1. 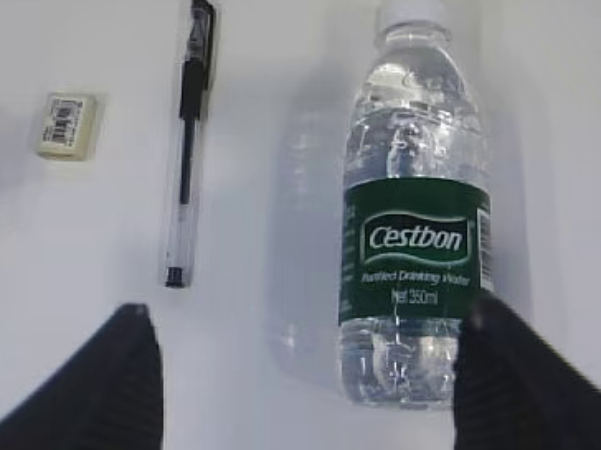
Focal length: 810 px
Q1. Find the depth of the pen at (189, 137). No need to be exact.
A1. roughly 39 cm

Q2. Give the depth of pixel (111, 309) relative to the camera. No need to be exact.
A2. roughly 38 cm

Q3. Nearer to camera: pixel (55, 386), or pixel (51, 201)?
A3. pixel (55, 386)

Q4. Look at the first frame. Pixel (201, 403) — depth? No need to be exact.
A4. roughly 36 cm

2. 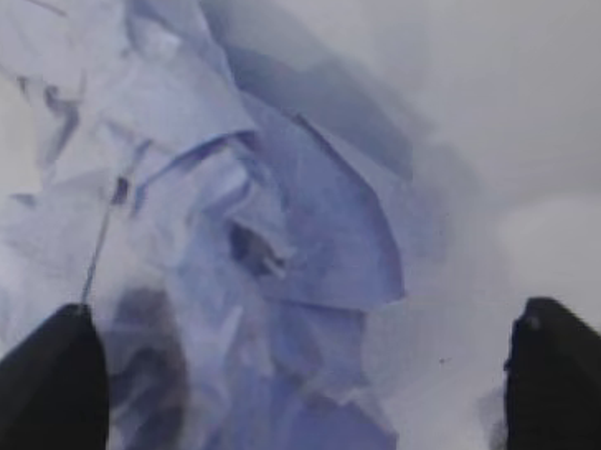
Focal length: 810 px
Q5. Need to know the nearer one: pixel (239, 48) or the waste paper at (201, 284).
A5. the waste paper at (201, 284)

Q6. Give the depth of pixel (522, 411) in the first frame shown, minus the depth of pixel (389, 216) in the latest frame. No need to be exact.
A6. -5 cm

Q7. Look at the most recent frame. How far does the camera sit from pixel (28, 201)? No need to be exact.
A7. roughly 13 cm

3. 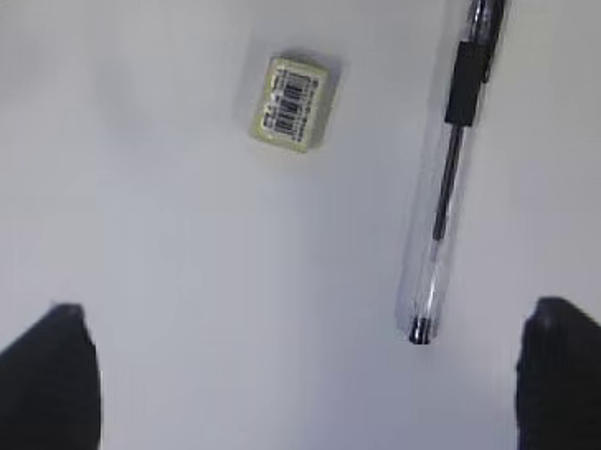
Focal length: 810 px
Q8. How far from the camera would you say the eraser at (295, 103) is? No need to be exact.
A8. roughly 29 cm

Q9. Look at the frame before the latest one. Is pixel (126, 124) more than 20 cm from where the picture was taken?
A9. no

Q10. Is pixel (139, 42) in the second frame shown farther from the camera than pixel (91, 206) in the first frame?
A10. no

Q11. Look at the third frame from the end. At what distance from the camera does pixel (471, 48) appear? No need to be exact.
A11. roughly 38 cm

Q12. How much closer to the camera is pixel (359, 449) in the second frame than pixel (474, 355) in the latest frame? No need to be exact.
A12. 17 cm

